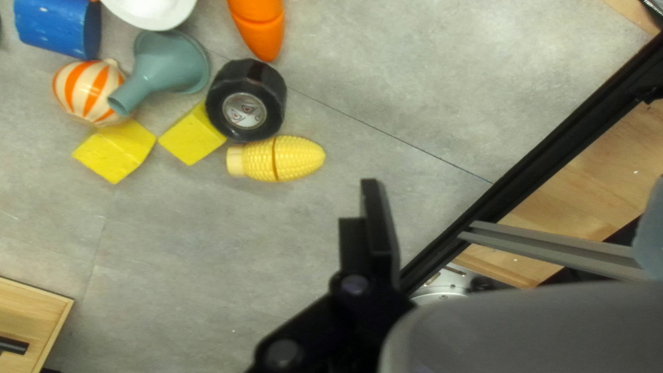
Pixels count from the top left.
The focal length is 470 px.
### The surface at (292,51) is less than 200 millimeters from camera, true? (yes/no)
No.

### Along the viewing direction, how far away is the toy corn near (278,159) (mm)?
368 millimeters or so.

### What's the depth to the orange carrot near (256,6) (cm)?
Somewhere near 28.6 centimeters.

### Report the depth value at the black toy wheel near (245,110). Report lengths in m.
About 0.342 meters from the camera.

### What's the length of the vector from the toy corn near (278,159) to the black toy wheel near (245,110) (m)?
It comes to 0.048 meters.

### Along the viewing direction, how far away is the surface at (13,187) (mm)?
Looks like 456 millimeters.

